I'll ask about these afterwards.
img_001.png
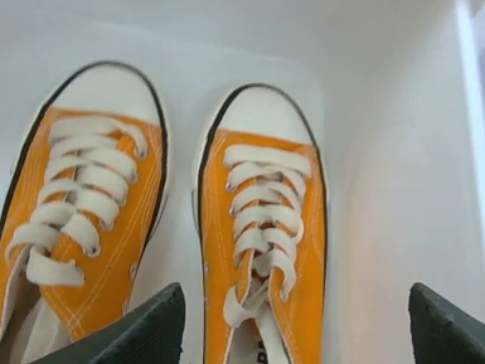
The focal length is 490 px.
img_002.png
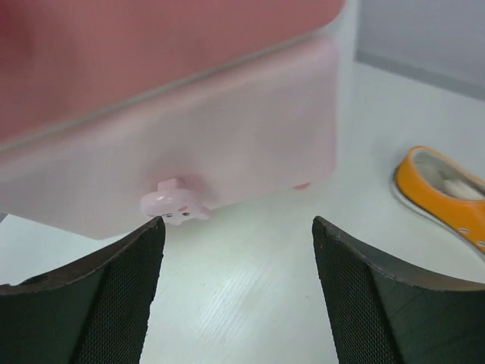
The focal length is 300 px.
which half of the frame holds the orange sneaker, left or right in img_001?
Left
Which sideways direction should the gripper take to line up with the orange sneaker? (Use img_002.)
Right
